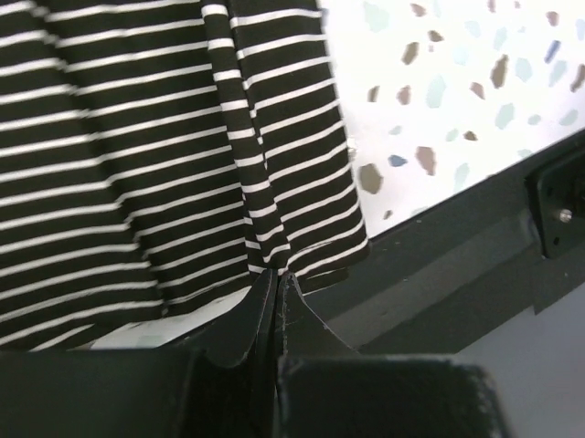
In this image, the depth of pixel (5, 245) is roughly 152 millimetres.
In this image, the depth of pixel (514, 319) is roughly 270 millimetres.
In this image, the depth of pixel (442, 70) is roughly 210 millimetres.
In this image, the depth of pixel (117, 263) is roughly 168 millimetres.
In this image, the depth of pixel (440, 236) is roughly 233 millimetres.
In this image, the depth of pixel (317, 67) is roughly 170 millimetres.
